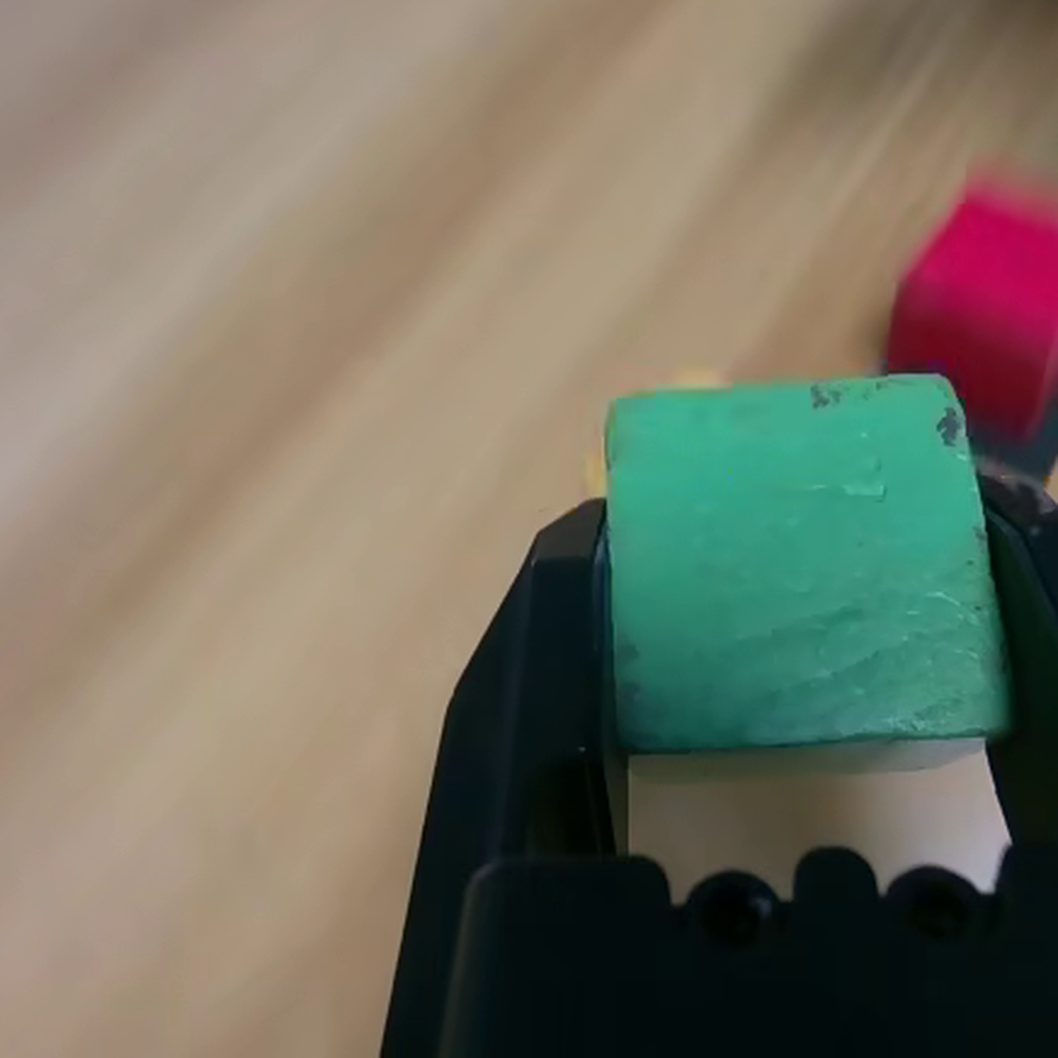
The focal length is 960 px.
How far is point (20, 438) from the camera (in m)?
0.27
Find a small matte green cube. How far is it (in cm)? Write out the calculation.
Pixel: (801, 561)
Edges: (613, 580), (988, 555)
Apparent size = √((988 − 613)² + (580 − 555)²) = 376 px
Actual size ≈ 4.2 cm
Depth = focal length × actual size / apparent size = 960 × 4.2 / 376 = 10.7 cm
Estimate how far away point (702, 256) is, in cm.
27.7
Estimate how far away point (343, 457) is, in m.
0.26
